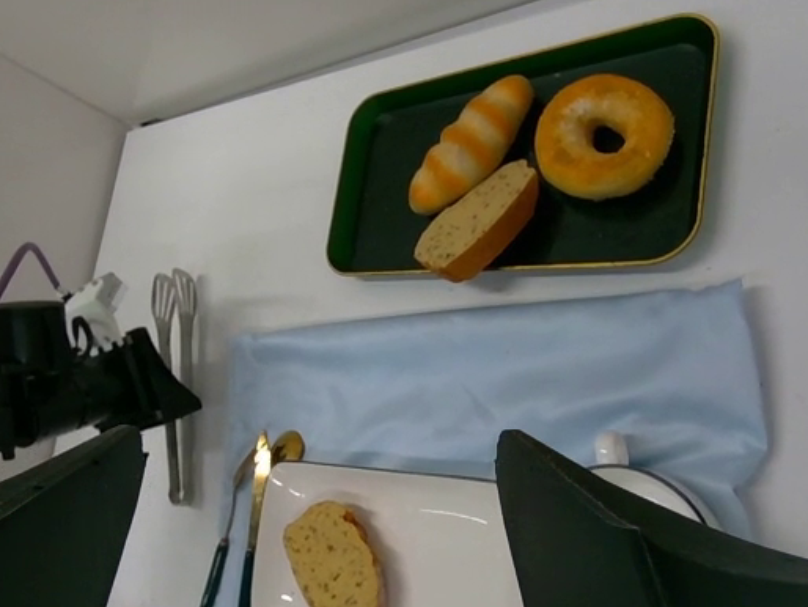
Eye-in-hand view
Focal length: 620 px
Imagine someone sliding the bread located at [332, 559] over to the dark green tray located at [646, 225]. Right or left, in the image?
Right
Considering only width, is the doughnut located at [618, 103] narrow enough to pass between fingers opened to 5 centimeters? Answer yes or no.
No
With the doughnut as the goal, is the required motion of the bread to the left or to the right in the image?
Right
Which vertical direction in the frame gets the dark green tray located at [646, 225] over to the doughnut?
Up
